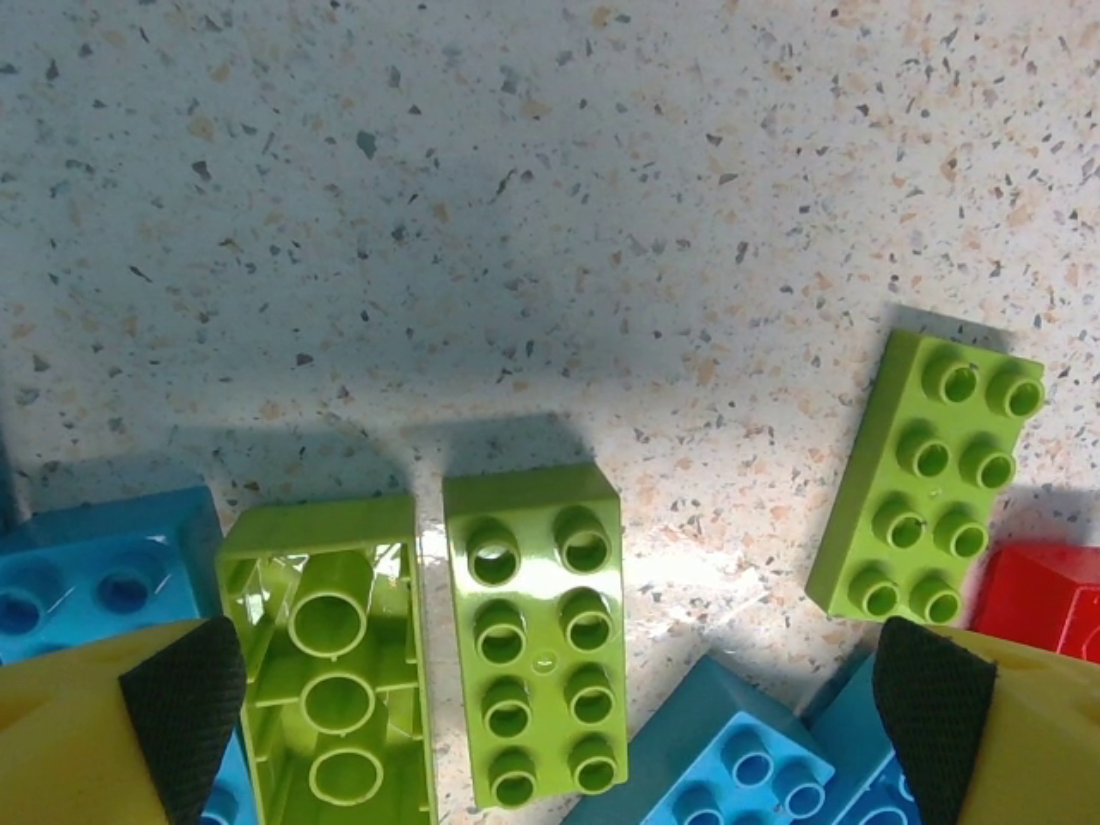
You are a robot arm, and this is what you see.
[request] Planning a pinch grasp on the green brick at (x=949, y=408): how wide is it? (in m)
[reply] 0.033 m
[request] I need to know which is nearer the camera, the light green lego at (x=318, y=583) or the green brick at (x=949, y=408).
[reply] the light green lego
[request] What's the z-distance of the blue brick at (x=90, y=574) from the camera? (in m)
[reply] 0.108 m
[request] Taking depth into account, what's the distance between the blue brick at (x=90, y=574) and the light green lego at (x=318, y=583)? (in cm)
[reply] 3.6 cm
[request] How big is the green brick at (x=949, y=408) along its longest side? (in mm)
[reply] 60 mm
